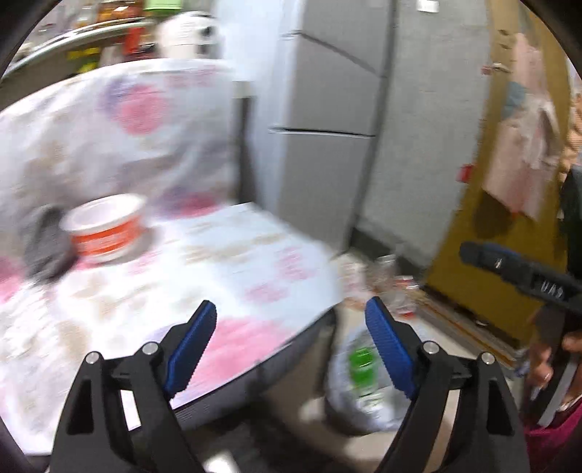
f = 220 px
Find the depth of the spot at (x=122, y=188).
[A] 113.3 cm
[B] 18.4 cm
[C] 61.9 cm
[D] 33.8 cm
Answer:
D
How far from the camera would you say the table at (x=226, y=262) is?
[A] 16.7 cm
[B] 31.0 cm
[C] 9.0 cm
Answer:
B
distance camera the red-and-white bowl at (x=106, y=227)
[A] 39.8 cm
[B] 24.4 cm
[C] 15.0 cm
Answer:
B
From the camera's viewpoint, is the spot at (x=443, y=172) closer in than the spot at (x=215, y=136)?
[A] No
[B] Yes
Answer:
A
